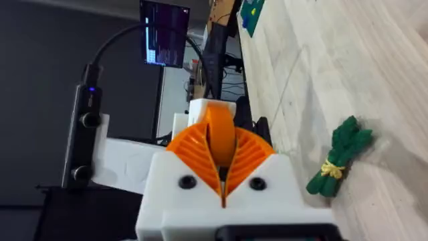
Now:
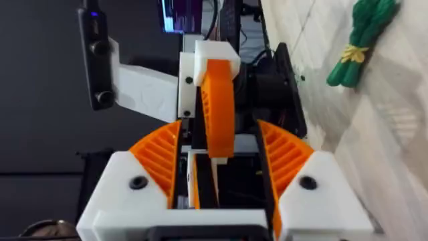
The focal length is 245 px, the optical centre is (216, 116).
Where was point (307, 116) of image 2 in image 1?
hidden
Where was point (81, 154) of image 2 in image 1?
[42, 188]
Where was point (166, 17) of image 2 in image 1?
[148, 50]
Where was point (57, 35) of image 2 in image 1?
[32, 56]
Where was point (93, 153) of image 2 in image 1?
[55, 187]
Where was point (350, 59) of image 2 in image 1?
[328, 174]
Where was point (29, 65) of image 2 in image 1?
out of view
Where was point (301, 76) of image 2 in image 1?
hidden
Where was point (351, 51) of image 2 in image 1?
[329, 167]
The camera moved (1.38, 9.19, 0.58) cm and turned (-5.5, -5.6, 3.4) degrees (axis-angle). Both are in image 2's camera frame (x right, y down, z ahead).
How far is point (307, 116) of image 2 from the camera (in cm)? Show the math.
In image 1: hidden, so can't triangulate
Depth by eye: about 38.7 cm
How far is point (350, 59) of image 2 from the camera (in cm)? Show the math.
In image 1: (328, 174)
Lens distortion: small
Corrected for the turn = (328, 174) rotated by (5.5, 5.6, -3.4) degrees = (359, 144)
Disparity in y = 144 - 59 = 85 px
Pixels from centre = 144 - 116 = 28 px
Depth = (focal length * move down - pixels from centre * move ahead) / disparity = (245 * 9.19 - 28 * 0.58) / 85 = (2251.55 - 16.24) / 85 = 2235.31 / 85 = 26.3 cm
